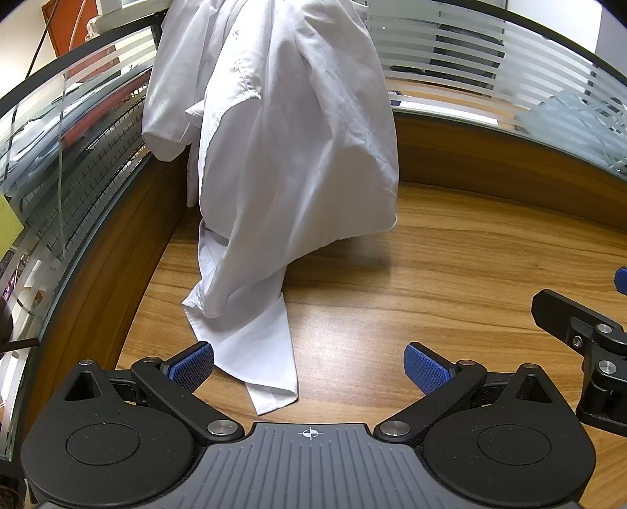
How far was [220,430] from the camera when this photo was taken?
6.4 cm

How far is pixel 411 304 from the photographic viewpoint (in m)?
0.391

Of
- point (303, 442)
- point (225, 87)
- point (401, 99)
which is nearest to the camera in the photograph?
point (303, 442)

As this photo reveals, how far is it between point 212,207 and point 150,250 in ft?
0.747

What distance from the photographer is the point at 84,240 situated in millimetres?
308

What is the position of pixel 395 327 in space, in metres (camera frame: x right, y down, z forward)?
(0.107, 0.075, 0.374)

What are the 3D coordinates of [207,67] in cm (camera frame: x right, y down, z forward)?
(-14.1, -26.7, 29.6)

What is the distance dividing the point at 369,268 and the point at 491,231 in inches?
9.91

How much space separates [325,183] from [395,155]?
0.105 m

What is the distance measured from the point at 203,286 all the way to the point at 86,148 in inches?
10.86

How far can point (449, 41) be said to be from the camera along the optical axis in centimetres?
35.1

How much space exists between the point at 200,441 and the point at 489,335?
40.3 centimetres

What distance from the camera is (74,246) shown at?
11.71 inches

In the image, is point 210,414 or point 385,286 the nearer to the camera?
point 210,414

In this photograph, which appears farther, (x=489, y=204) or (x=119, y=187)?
(x=489, y=204)

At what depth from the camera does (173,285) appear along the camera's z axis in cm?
43.1

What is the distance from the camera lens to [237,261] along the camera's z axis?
1.081ft

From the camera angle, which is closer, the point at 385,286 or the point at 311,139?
the point at 311,139

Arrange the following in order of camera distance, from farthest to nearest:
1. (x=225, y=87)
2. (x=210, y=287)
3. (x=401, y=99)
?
(x=401, y=99) > (x=210, y=287) > (x=225, y=87)

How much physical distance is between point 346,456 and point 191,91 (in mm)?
411

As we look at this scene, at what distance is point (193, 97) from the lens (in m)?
0.312

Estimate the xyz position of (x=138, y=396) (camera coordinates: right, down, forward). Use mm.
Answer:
(-67, 47, 88)

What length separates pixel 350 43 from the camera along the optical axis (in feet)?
0.805
